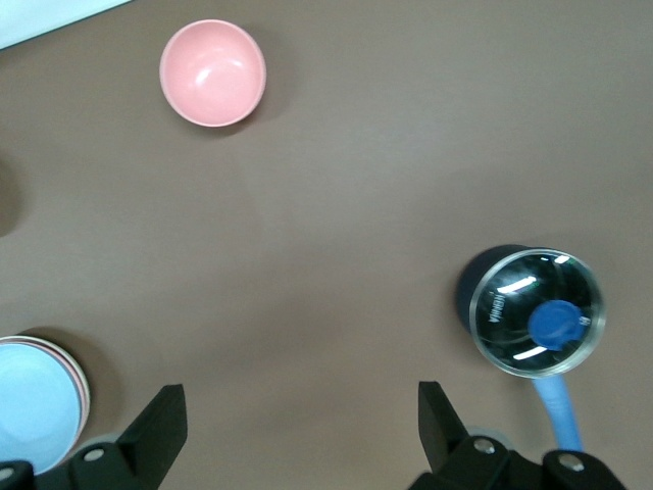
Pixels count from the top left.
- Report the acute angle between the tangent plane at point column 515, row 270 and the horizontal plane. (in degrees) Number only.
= 8
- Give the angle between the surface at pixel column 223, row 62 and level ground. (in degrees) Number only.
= 11
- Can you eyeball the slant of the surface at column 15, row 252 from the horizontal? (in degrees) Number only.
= 0
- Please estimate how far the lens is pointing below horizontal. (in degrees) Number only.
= 83
